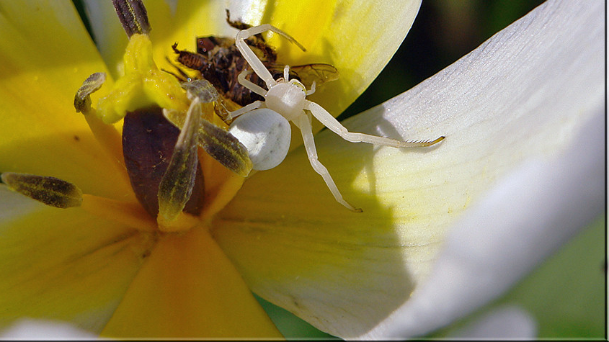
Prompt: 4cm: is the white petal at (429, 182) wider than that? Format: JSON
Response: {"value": false}

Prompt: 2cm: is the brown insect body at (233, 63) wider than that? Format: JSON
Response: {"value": false}

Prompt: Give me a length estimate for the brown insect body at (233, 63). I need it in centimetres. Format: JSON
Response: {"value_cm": 1.4}

